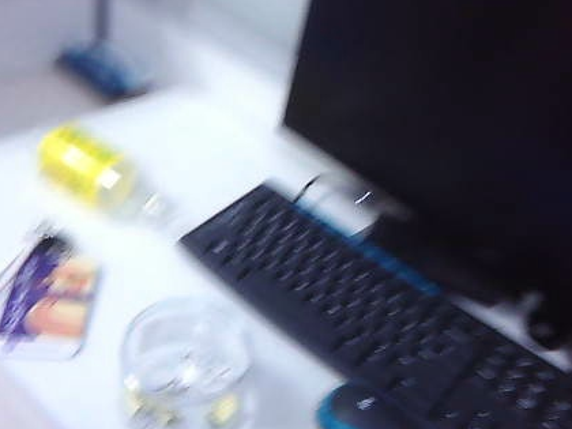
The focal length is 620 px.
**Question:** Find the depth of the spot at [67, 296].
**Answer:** 54.4 centimeters.

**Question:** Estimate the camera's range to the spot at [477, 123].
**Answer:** 54.1 centimeters or so.

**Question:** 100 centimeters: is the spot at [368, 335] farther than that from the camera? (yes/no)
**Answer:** No

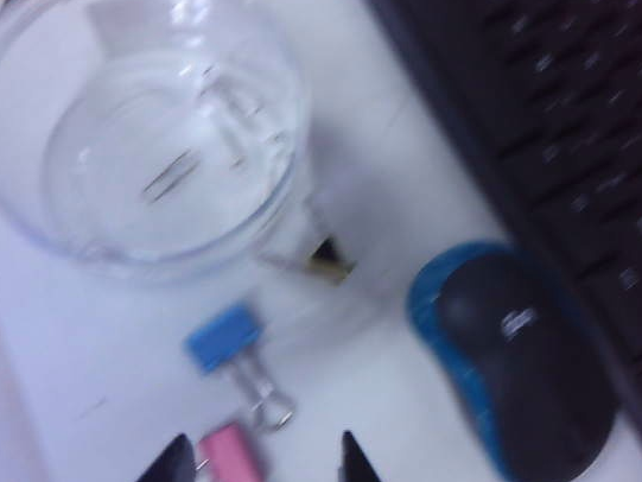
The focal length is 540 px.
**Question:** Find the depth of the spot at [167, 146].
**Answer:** 22.4 centimeters.

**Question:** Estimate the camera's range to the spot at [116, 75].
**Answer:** 22.7 centimeters or so.

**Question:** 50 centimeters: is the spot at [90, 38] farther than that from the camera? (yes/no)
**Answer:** No

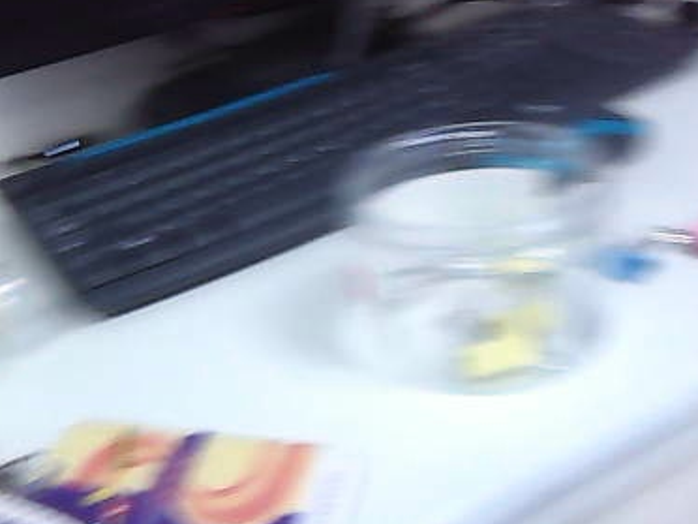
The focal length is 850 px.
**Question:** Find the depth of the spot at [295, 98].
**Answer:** 53.6 centimeters.

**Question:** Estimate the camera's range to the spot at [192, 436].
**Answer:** 30.1 centimeters or so.

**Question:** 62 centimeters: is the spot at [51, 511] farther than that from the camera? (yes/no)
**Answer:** No

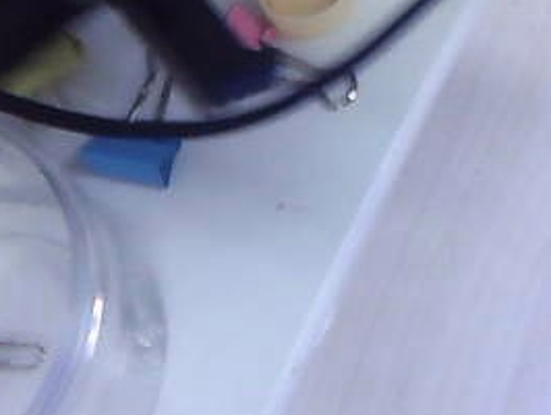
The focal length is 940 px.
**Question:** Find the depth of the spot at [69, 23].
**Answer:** 27.2 centimeters.

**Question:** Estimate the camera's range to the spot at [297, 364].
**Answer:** 27.4 centimeters or so.

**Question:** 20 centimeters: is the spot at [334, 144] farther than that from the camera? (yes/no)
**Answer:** Yes

